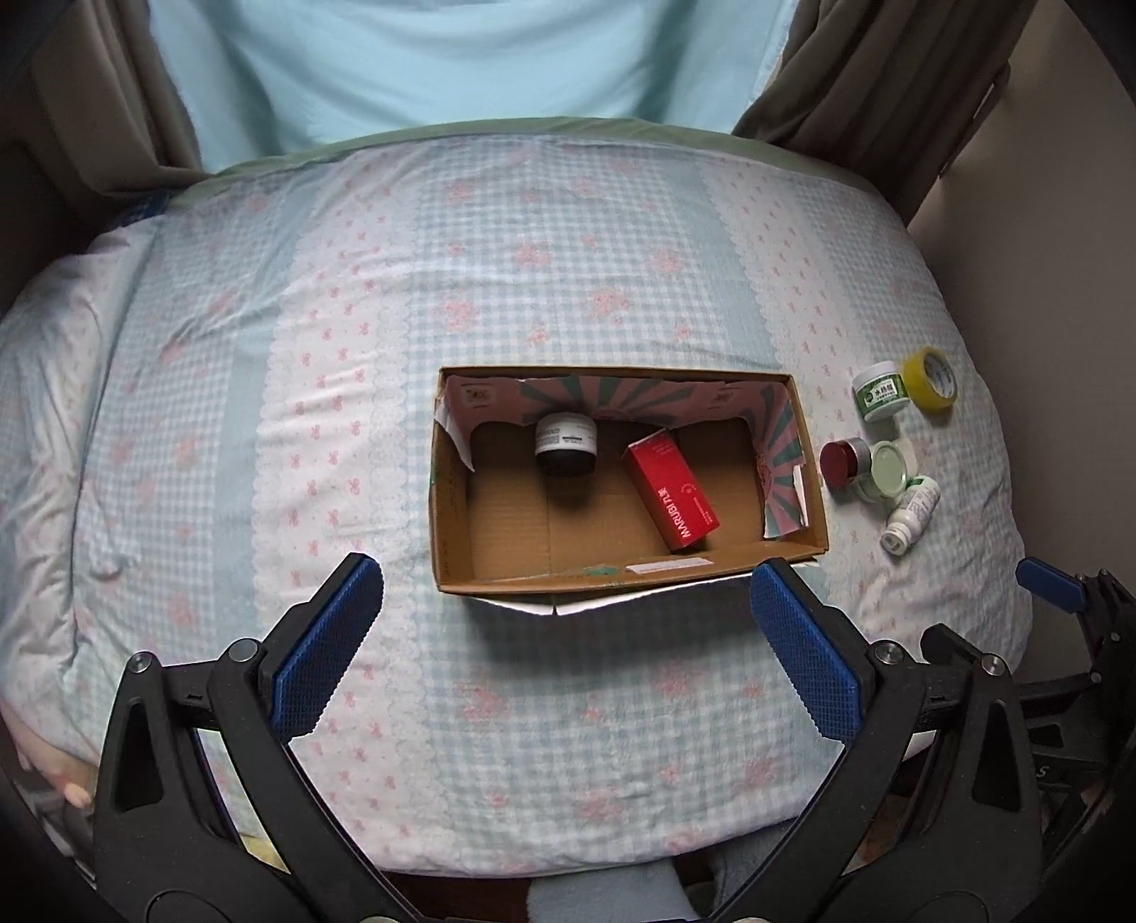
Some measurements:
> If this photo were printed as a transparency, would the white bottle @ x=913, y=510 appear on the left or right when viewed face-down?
left
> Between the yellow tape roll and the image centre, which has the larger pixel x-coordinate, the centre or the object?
the object
